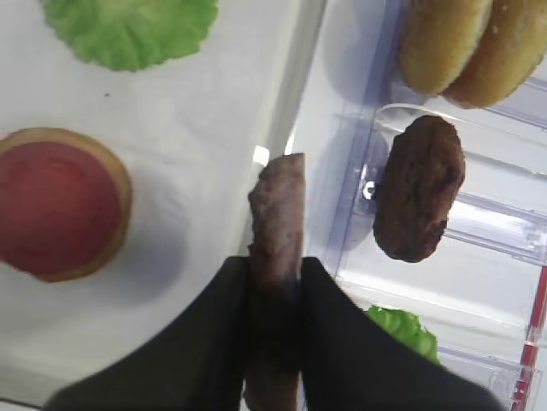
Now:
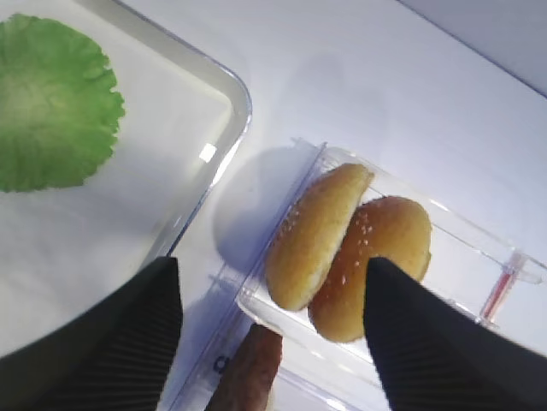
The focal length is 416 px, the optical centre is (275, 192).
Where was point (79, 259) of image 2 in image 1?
[214, 122]
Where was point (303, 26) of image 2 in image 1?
out of view
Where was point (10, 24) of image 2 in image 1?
out of view
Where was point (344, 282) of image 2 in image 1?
[497, 31]
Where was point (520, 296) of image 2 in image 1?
out of view
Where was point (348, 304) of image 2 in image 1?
[507, 48]
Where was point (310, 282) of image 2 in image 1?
[476, 25]
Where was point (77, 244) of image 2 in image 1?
[209, 109]
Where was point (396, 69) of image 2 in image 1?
out of view
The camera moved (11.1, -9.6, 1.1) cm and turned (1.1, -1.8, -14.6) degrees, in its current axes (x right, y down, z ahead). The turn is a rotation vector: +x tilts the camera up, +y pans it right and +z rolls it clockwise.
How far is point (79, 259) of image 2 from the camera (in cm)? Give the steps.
Same point in image 1: (214, 122)
Lens distortion: small
Without the rotation = (214, 122) rotated by (-1.1, 1.8, 14.6) degrees = (246, 119)
Parallax in x = 246 - 79 = 167 px
Pixels from centre = 246 - 275 = -29 px
Depth = (focal length × move right - pixels from centre × move ahead) / parallax = (416 × 11.1 - (-29) × 1.1) / 167 = (4617.6 - (-31.9)) / 167 = 4649.5 / 167 = 27.8 cm
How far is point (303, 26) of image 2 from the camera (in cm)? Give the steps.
Same point in image 1: out of view, so can't triangulate
Depth ≈ 30.0 cm
